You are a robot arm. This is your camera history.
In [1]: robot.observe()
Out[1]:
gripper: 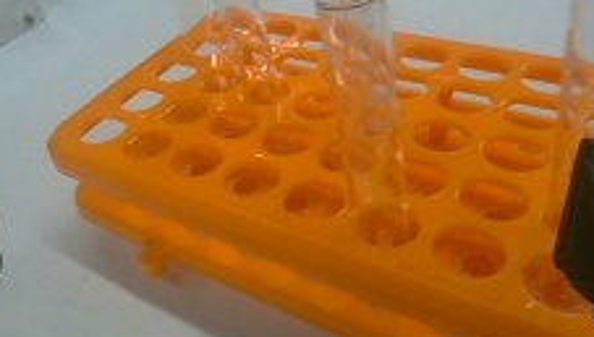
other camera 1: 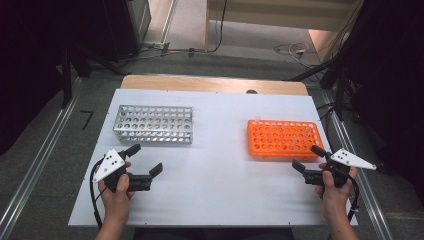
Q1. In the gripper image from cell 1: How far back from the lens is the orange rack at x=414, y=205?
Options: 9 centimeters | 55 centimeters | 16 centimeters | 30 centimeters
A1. 16 centimeters

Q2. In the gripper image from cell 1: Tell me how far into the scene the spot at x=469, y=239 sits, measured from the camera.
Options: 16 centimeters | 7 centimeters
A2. 16 centimeters

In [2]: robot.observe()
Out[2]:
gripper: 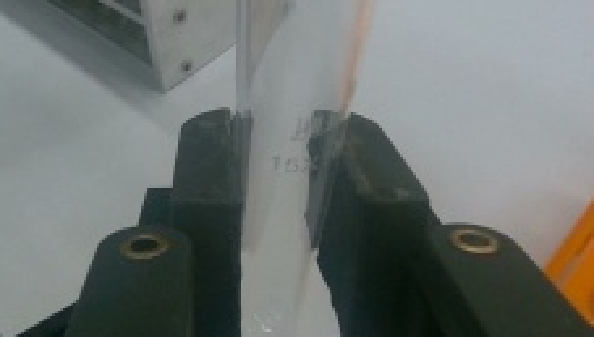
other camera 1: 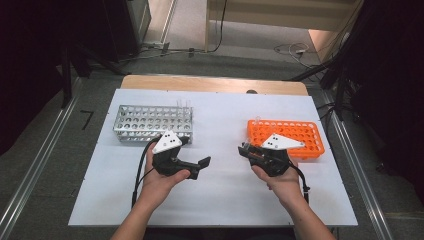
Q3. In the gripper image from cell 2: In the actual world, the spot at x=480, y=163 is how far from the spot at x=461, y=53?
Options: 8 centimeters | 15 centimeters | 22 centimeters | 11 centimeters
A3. 8 centimeters

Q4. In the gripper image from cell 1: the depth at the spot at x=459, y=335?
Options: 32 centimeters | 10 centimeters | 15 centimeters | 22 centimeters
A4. 15 centimeters

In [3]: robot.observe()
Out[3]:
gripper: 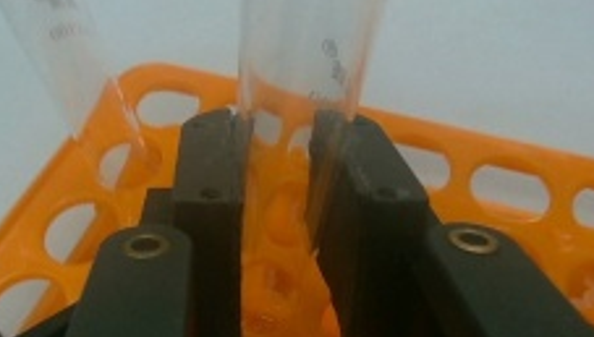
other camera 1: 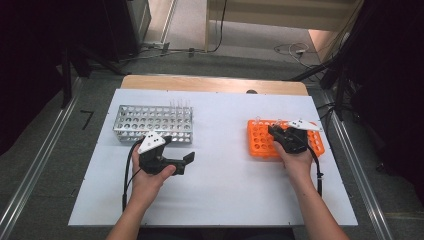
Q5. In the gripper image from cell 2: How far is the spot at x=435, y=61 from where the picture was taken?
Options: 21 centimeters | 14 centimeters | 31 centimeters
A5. 31 centimeters

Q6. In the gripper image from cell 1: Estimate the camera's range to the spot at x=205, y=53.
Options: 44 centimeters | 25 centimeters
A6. 25 centimeters

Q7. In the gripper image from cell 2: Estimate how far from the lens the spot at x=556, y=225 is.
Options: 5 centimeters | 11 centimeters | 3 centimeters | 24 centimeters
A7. 24 centimeters

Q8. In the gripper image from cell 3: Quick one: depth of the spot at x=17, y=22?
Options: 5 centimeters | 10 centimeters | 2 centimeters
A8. 10 centimeters

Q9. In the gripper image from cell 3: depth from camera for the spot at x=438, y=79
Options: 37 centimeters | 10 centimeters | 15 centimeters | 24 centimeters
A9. 24 centimeters

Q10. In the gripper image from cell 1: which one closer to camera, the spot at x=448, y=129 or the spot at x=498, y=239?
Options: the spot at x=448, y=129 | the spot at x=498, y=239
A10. the spot at x=498, y=239

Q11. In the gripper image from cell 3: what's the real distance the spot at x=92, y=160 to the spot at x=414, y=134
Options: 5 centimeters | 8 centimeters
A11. 8 centimeters

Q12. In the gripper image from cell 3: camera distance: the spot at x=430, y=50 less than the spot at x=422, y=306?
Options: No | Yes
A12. No

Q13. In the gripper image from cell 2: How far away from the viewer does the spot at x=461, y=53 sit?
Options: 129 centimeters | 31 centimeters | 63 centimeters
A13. 31 centimeters

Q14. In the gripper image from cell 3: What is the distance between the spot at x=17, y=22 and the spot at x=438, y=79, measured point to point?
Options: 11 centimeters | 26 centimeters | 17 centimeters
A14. 17 centimeters

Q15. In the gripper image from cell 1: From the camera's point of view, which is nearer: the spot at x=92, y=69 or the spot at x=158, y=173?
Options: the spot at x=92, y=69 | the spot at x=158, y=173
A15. the spot at x=158, y=173

